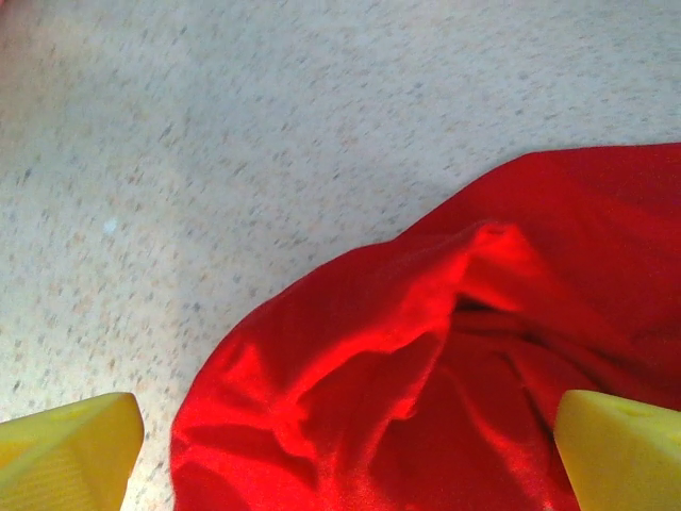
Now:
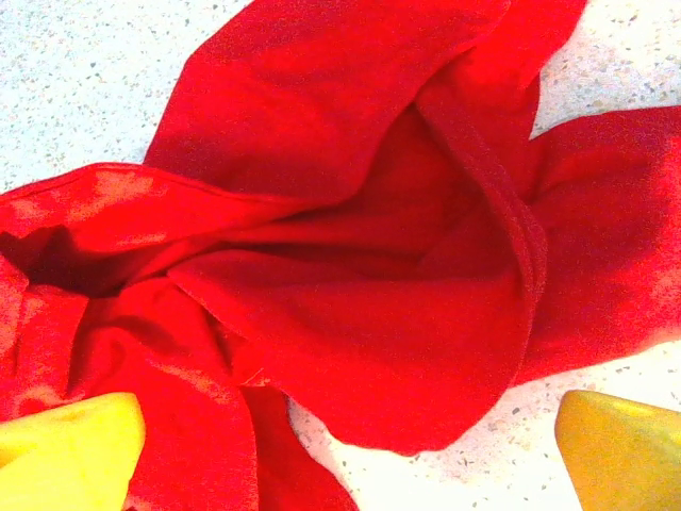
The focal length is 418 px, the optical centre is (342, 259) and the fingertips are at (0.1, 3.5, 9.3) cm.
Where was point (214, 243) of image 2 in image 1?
[535, 334]
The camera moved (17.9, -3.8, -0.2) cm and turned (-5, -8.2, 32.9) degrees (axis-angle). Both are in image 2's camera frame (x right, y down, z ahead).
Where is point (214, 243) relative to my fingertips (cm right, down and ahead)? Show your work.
In image 1: (535, 334)
Lens distortion: small
Without the rotation = (535, 334) rotated by (5, 8.2, -32.9) degrees = (611, 160)
Shift in x = 611 − 214 = 397 px
Pixels from centre = 611 − 342 = 269 px
Depth = (focal length × move right − pixels from centre × move ahead) / shift = (418 × 17.9 − 269 × (-0.2)) / 397 = (7482.2 − (-53.8)) / 397 = 7536 / 397 = 19.0 cm
Right of the camera = (x − centre x) × depth / focal length = (214 − 342) × 19.0 / 418 = -5.8 cm
Down from the camera = (y − centre y) × depth / focal length = (243 − 259) × 19.0 / 418 = -0.7 cm
Offset = (right, down, depth) − fingertips = (-5.8, -0.7, 19.0) − (0.1, 3.5, 9.3) = (-5.9, -4.2, 9.7) cm
If I closed now, would that point be between the fingertips? no
